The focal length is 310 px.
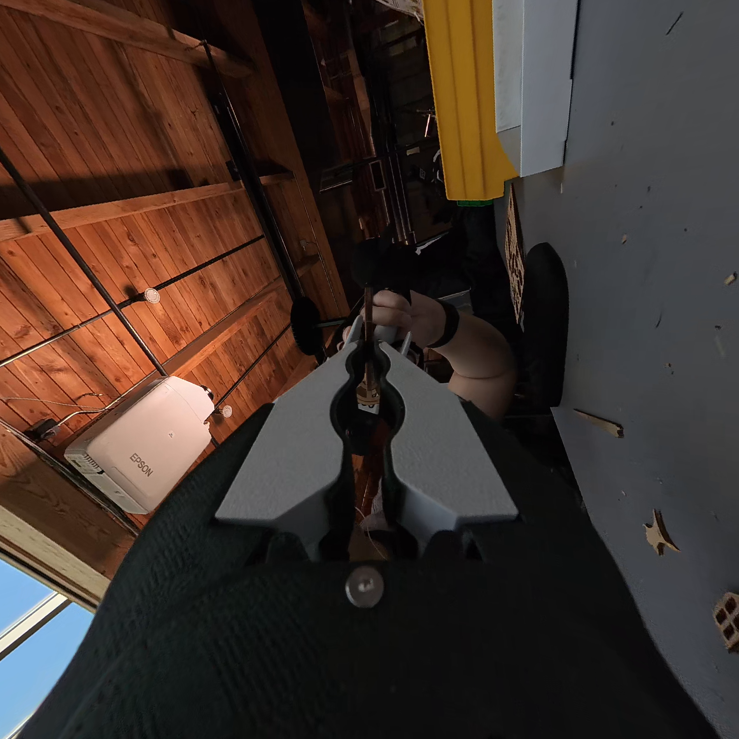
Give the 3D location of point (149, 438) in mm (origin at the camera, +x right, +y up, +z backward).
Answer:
(-1246, -392, -1776)

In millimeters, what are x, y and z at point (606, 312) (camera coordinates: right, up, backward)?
(161, 38, -212)

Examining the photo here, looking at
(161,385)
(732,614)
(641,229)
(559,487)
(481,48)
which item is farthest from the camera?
(161,385)

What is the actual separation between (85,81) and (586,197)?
3.871 meters

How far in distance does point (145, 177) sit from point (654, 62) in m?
3.809

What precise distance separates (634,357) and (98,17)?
4.047 m

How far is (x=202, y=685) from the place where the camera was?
41 millimetres

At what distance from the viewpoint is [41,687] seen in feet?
8.374

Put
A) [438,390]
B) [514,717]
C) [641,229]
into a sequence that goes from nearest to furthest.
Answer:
[514,717]
[438,390]
[641,229]

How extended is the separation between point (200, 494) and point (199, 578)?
1.8 cm

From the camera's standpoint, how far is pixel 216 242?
3578 mm

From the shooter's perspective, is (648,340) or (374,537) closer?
(648,340)

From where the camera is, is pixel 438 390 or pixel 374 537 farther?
pixel 374 537

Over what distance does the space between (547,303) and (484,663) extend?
0.323 metres

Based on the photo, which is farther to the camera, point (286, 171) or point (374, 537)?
point (286, 171)

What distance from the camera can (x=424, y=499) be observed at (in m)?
0.067

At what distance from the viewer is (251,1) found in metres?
3.806

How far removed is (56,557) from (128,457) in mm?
724

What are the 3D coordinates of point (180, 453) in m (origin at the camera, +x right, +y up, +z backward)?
(-1.174, -0.523, -1.944)

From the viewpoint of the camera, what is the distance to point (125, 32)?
2612mm

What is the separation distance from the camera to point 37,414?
6.580ft

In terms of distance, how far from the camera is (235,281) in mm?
3808

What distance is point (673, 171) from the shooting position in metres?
0.132
